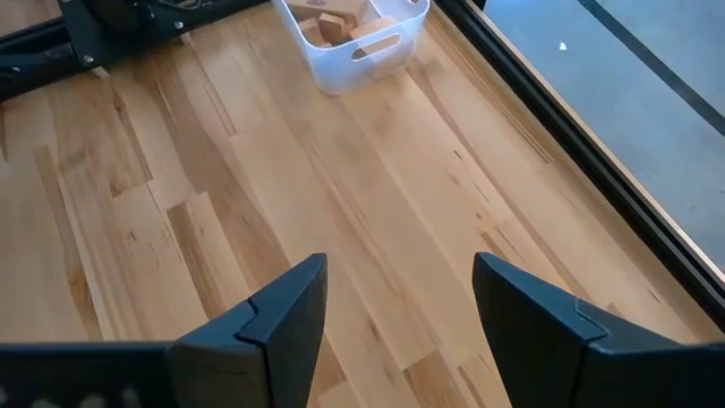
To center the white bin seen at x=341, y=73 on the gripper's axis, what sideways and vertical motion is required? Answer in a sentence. Move 41 mm to the left and 50 mm up.
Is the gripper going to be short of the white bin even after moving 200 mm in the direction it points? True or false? True.
